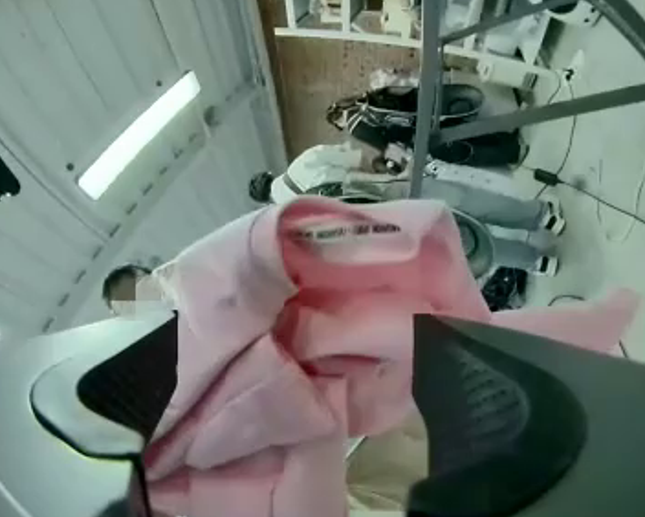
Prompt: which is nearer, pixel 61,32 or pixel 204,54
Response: pixel 61,32

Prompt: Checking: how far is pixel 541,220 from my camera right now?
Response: around 1.19 m

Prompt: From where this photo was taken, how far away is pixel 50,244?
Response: around 1.45 m

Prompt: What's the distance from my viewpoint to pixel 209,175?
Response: around 2.94 m

